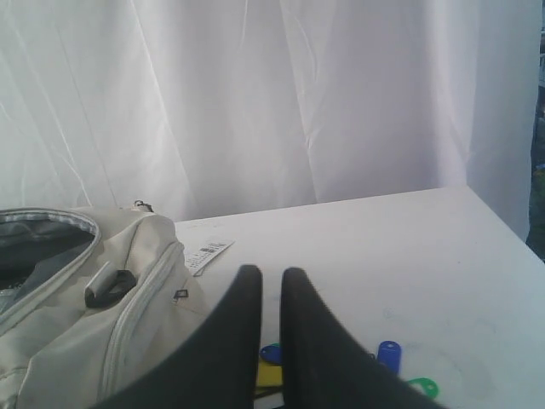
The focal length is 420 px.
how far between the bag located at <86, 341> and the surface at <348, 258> 0.393 meters.
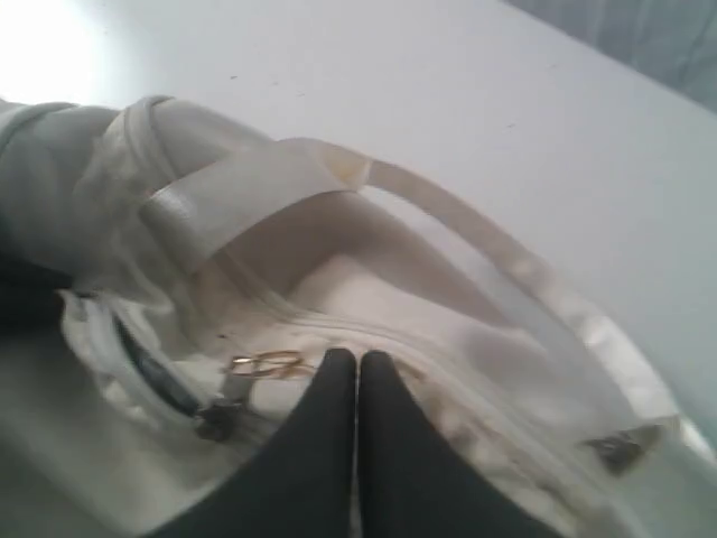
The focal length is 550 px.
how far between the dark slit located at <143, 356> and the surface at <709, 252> 0.301 meters.
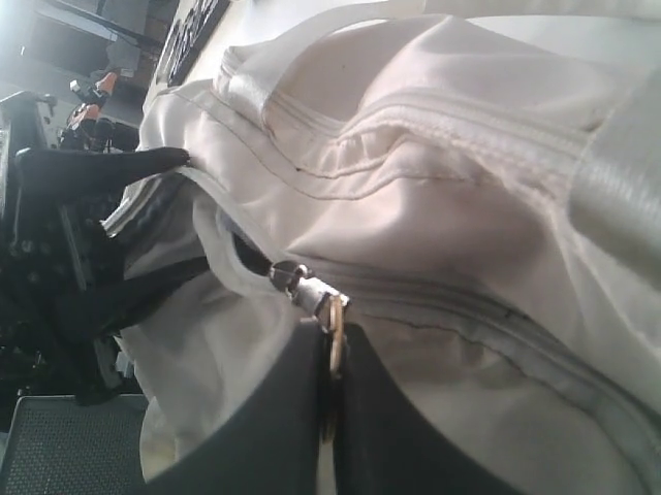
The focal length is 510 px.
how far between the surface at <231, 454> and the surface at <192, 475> 0.007 meters.
